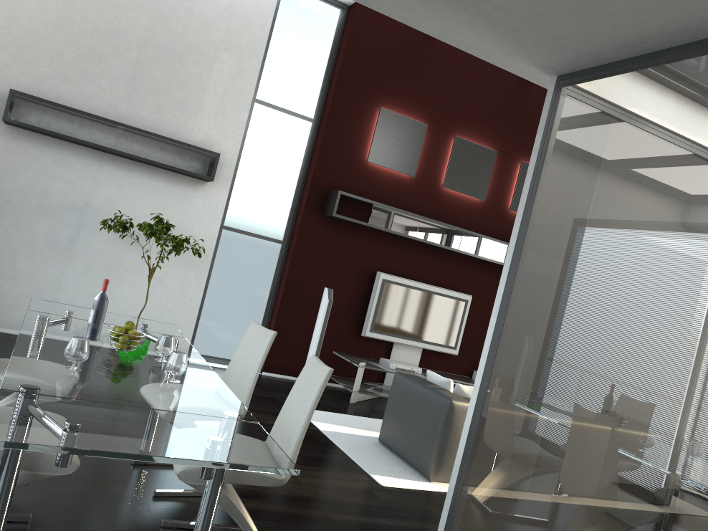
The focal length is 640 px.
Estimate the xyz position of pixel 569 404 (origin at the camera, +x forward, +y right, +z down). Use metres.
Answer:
(2.82, 0.96, 0.62)

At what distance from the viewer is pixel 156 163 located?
21.0 feet

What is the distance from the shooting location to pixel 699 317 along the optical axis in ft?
7.74

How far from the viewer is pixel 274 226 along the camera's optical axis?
24.7ft

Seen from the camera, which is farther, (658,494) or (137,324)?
(137,324)

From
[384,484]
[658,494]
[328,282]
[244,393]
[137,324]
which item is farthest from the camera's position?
[328,282]

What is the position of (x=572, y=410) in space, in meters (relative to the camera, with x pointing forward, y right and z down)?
(2.79, 0.96, 0.64)

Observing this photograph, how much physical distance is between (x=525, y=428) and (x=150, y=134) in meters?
4.87

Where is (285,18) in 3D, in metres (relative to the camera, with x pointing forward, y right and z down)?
(7.34, -0.79, -2.85)

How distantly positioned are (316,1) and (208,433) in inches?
252

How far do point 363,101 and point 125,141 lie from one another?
2.82m

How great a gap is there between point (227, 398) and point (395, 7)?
6.55 feet

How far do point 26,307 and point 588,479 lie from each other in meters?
5.64

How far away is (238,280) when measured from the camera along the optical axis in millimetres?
7405

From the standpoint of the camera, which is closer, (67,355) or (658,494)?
(658,494)

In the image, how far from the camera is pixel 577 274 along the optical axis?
2.95m

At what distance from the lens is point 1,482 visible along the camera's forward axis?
224 centimetres

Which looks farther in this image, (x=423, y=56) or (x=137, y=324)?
(x=423, y=56)

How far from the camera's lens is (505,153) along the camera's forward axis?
28.0 ft

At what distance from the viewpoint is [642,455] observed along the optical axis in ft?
8.00

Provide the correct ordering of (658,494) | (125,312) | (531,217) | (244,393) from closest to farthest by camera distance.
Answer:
(658,494), (531,217), (244,393), (125,312)

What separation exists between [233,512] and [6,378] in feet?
3.68

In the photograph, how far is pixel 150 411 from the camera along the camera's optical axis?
2.33 metres
